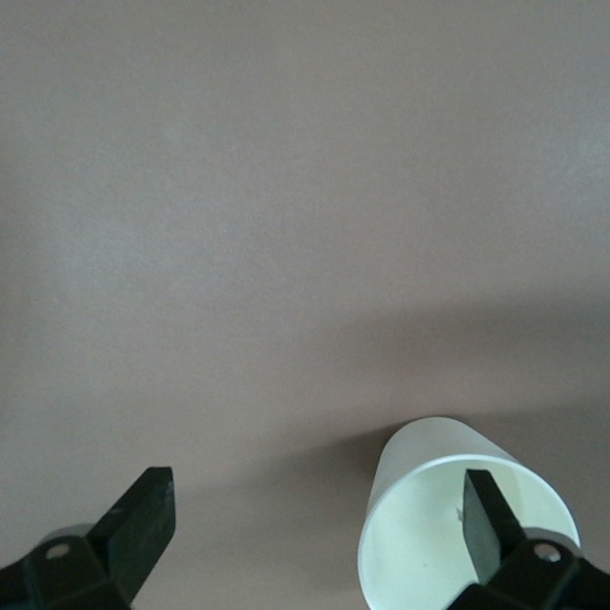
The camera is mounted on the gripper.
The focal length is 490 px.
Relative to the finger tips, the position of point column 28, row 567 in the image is lower.
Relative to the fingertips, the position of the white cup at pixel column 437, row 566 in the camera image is lower.
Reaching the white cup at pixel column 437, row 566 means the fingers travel 0.049 m to the right, 0.055 m down and 0.048 m forward.
